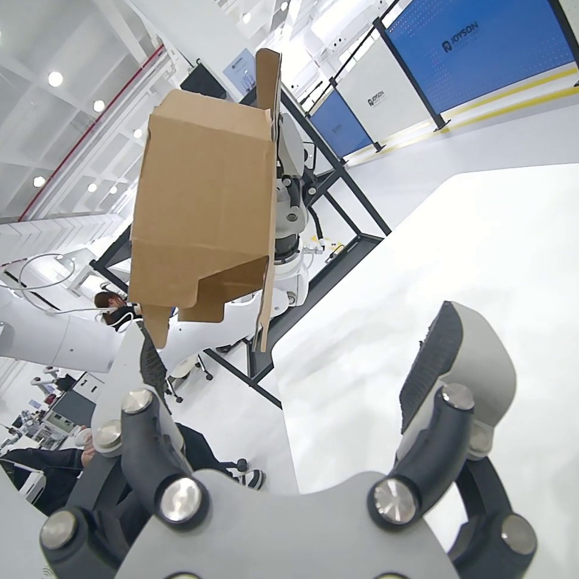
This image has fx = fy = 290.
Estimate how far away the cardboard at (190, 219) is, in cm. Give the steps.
Actual span ~ 7.7 cm
Opposite edges: (133, 217), (274, 223)
Span in pixels = sqrt((274 - 133)**2 + (223 - 217)**2) = 141 px
Depth = focal length * actual span / span in pixels = 290 * 7.7 / 141 = 15.8 cm
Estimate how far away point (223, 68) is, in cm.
343.2
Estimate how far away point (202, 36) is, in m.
3.267
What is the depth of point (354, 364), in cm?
45.4
